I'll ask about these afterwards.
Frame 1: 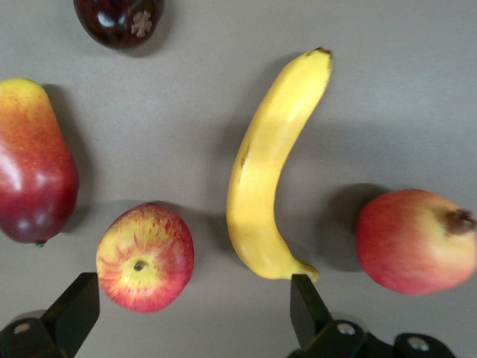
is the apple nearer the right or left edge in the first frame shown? Left
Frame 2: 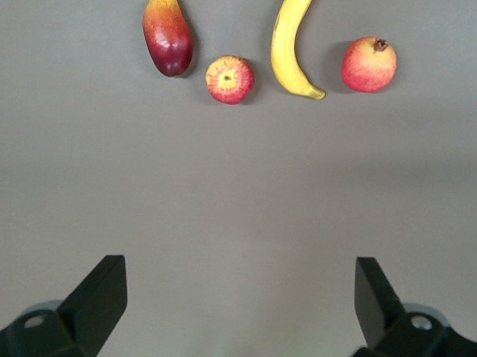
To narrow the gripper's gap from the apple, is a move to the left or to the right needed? Right
